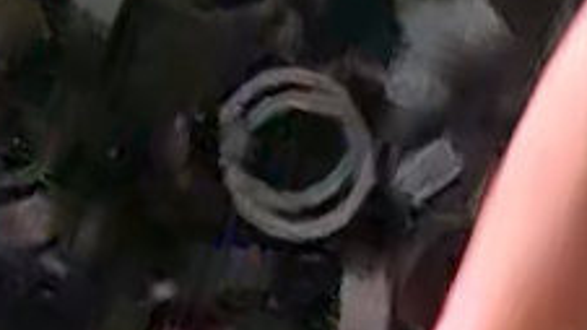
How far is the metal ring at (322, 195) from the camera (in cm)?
54.1
